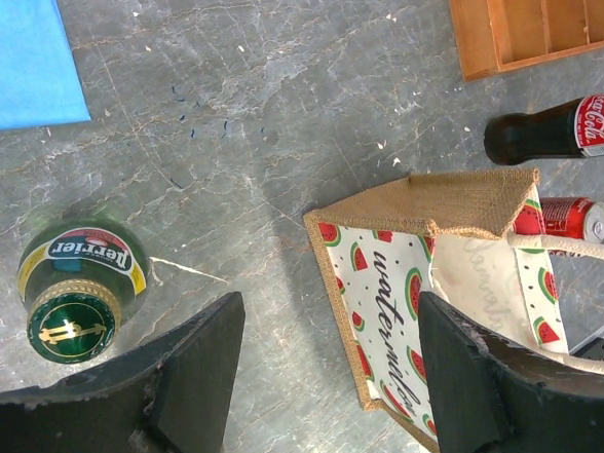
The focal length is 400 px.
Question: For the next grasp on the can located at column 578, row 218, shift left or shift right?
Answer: right

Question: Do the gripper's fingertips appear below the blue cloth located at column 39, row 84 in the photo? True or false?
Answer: true

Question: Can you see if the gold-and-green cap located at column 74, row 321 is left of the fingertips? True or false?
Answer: true

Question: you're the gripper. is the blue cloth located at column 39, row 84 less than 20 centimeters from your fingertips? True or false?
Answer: false

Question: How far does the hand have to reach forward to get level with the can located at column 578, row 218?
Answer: 0.197 meters

